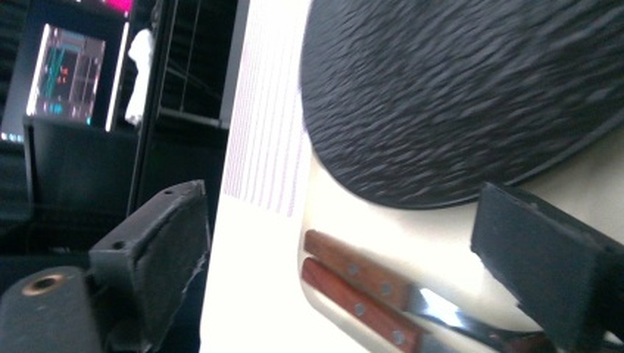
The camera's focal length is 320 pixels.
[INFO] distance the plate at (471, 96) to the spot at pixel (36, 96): 166.9 cm.
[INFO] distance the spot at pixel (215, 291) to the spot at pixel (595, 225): 41.2 cm.
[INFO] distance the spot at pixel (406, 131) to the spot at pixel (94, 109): 157.5 cm.
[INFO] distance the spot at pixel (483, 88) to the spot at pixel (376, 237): 9.4 cm.
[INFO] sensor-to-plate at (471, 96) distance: 12.5 cm.
